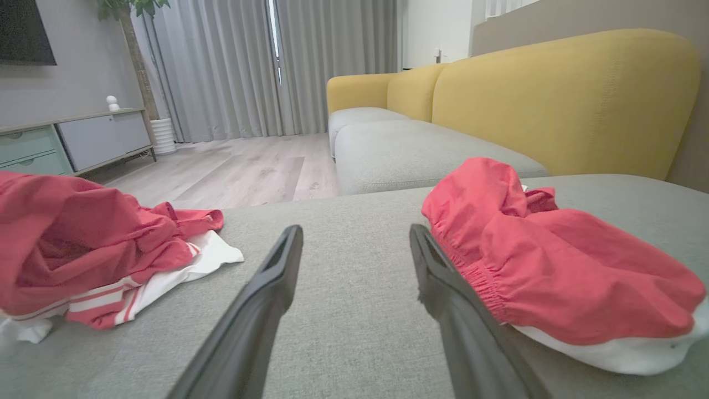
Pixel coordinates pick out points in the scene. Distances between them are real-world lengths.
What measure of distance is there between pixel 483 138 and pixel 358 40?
2875mm

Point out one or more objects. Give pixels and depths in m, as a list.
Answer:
- low cabinet [66,138]: 1.618 m

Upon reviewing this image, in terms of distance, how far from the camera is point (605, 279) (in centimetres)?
17.7

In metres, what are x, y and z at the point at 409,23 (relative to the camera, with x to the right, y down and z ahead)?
(0.578, -1.988, 2.806)

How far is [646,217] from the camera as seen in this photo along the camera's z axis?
348 millimetres

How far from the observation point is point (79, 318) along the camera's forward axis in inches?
8.69

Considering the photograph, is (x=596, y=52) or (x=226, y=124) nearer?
(x=596, y=52)

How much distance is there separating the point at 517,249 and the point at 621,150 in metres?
0.745

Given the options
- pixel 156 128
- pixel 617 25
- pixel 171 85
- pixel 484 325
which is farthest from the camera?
pixel 171 85

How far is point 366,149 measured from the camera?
0.923 metres

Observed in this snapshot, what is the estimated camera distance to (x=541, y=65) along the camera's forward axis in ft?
2.626

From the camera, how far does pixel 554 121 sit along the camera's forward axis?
29.85 inches

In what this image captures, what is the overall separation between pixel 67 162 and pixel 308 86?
8.317ft

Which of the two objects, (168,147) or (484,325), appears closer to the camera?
(484,325)

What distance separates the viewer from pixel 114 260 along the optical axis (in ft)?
0.834

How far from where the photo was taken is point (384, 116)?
1901 millimetres

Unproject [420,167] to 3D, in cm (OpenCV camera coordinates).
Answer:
(17.5, -12.0, 72.3)

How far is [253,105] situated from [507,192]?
12.220 ft
